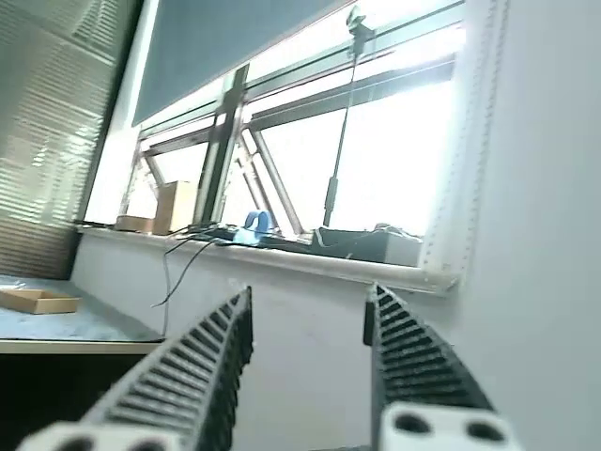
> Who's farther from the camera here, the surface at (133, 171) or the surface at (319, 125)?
surface at (133, 171)
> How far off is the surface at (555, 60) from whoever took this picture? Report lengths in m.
0.556
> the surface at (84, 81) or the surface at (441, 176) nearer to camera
surface at (441, 176)
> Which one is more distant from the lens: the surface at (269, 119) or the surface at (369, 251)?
surface at (269, 119)
